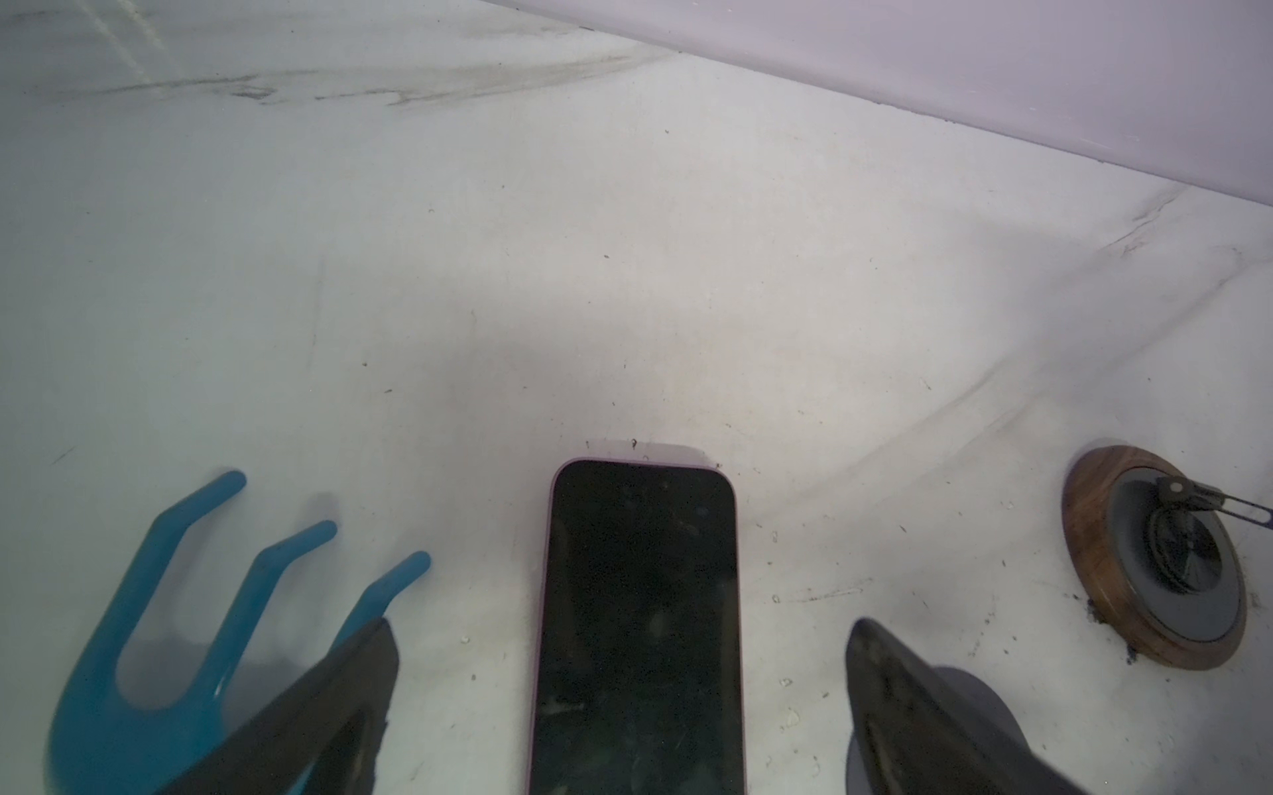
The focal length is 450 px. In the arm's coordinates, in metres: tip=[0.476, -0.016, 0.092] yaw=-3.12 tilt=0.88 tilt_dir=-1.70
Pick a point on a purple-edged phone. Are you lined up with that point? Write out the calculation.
Purple-edged phone: pixel (638, 691)
Spot straight below the gripper: (593, 623)
Error right in the image: about 0.017 m
Error up in the image: about -0.019 m
Image right, in the arm's axes = (cos(yaw), sin(yaw)) = (cos(-3.12), sin(-3.12)) = (-1.000, -0.022)
Image up, in the arm's axes = (-sin(yaw), cos(yaw)) = (0.022, -1.000)
Move = error right * image right + error up * image up = 0.017 * (-1.000, -0.022) + (-0.019) * (0.022, -1.000) = (-0.017, 0.019) m
New position = tip + move = (0.476, -0.016) + (-0.017, 0.019) = (0.459, 0.003) m
Length of the move = sqrt((-0.017)^2 + 0.019^2) = 0.025 m
Lined up (within 0.02 m)? 0.025 >= 0.02, so no
